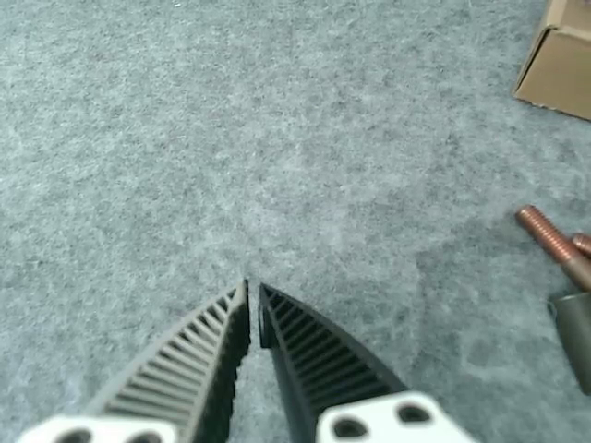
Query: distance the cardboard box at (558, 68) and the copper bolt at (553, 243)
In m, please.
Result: ~0.082 metres
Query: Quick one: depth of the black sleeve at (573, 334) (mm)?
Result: Roughly 149 millimetres from the viewpoint.
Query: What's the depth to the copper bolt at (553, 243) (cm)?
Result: I'd estimate 16.5 centimetres.
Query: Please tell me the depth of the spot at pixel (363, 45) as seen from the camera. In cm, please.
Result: Maybe 21.9 centimetres.
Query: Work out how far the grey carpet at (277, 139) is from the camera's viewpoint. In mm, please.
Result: The depth is 202 millimetres.
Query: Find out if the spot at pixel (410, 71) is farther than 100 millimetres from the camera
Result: Yes.
